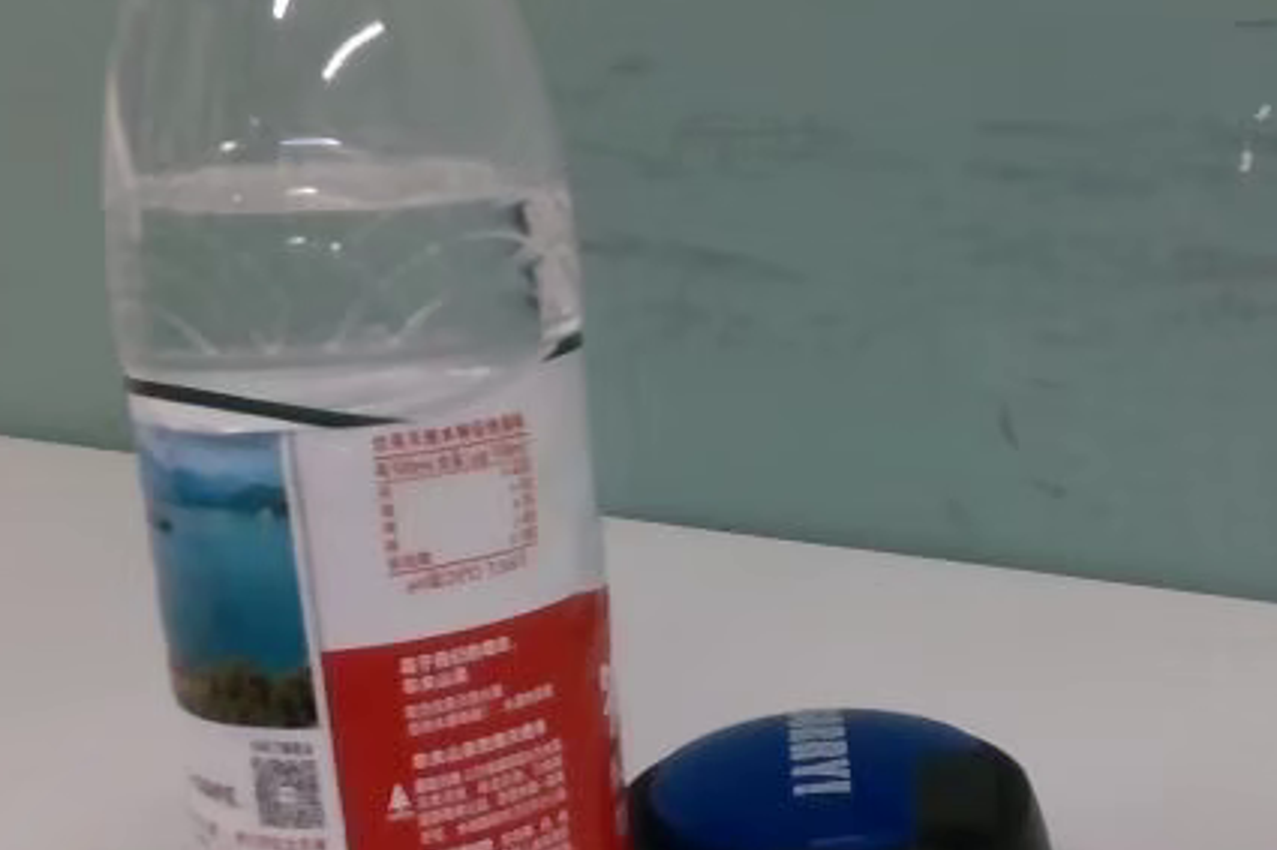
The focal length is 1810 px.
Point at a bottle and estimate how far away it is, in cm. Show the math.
Location: (344, 274)
Opposite edges: (147, 511), (587, 467)
Span in the image = √((587 − 147)² + (511 − 467)²) = 442 px
Real span ≈ 5.9 cm
Depth = focal length × real span ÷ span in the image = 1810 × 5.9 ÷ 442 = 24.2 cm
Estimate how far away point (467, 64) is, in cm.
25.1
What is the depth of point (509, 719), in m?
0.26
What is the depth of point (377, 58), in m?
0.24
